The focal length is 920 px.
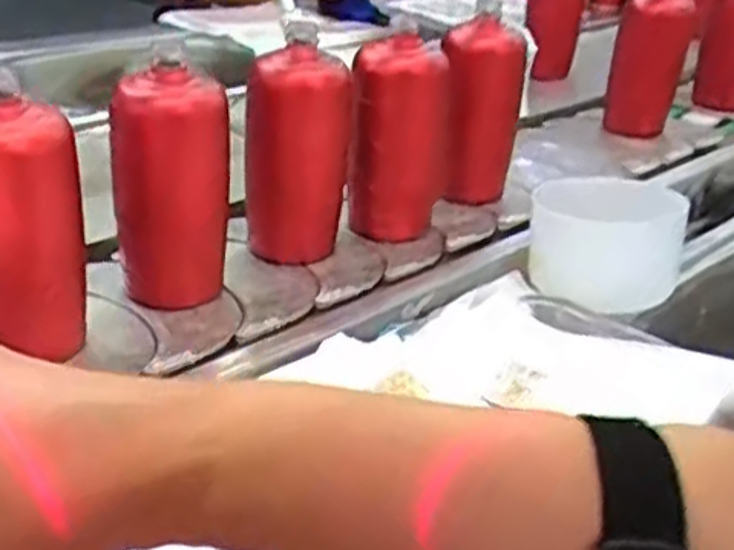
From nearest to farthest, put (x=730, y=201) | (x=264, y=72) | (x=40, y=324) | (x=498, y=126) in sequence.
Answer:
(x=40, y=324) → (x=264, y=72) → (x=498, y=126) → (x=730, y=201)

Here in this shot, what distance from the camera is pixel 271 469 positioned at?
224 millimetres

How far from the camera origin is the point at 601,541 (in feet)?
0.749

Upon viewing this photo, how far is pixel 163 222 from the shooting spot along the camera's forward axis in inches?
26.93

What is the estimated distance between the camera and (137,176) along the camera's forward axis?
66.8cm

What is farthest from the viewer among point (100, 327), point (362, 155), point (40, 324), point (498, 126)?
point (498, 126)

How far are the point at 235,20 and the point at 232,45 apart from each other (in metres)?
0.098

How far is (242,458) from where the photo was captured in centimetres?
22.2

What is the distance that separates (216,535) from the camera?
0.226 m

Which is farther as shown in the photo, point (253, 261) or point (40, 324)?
point (253, 261)

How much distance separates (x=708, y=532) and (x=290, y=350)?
43.3cm

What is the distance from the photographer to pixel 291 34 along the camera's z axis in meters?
0.742

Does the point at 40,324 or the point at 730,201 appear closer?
the point at 40,324

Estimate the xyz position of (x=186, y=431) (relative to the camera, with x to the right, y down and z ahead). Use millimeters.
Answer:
(-44, 38, 223)

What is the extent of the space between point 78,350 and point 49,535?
439 mm

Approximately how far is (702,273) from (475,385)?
0.510m

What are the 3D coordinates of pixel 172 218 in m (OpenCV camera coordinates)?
(-0.146, -0.043, 0.684)

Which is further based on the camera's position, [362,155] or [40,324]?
[362,155]

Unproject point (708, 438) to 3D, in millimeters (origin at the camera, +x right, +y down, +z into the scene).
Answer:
(95, 45, 258)

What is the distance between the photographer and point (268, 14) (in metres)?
1.615

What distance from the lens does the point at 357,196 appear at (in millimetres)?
854

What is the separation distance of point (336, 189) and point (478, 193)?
220mm

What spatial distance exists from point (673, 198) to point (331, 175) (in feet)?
0.936
